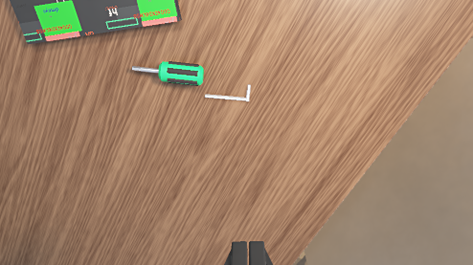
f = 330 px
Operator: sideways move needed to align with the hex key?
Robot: About 0.016 m left.
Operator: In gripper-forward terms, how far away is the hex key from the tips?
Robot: 0.277 m more.
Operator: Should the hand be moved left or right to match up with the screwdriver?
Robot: Easy: left.
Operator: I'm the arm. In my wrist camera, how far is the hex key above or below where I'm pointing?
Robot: 0.003 m up relative to the gripper axis.
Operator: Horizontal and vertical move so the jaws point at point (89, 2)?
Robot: That's 0.160 m left and 0.108 m up.
